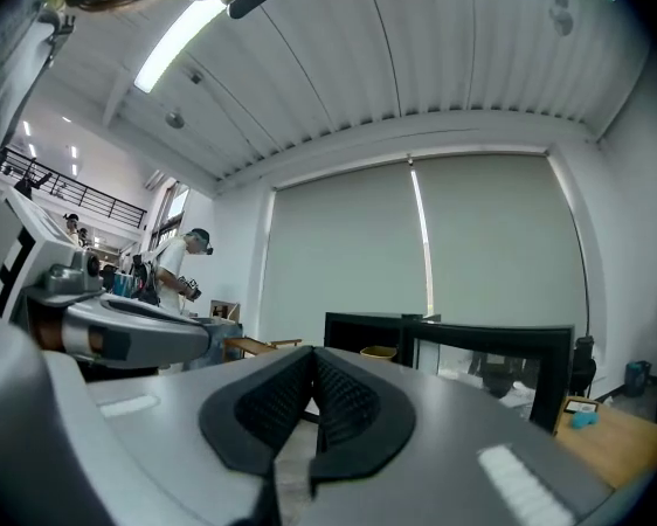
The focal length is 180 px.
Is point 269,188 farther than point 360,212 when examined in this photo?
Yes

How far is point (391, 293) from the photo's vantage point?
1.465m

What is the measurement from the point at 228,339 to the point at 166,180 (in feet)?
22.345

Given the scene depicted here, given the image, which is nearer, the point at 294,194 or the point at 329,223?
the point at 329,223

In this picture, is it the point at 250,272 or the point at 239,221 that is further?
the point at 239,221

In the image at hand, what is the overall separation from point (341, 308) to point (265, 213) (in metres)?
1.472

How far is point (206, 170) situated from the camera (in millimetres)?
2167

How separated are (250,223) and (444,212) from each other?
2.076 m

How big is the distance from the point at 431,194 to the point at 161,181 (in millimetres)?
7982

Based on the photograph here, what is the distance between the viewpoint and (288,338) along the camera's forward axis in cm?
172.0

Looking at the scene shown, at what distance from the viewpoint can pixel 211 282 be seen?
2.088m

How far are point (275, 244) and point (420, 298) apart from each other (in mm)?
1618

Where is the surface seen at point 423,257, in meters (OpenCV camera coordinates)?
(0.810, -0.043, 1.422)

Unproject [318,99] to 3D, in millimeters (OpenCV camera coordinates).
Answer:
(-63, -1557, 1326)

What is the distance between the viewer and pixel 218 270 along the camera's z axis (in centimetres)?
207.4

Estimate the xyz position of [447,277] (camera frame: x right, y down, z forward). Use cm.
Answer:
(97.4, 12.0, 131.9)

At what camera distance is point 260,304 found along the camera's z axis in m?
1.929

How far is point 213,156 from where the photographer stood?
75.98 inches

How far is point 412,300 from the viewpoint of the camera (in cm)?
138.9

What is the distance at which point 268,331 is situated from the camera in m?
1.821

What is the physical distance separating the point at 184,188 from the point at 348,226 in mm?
5269
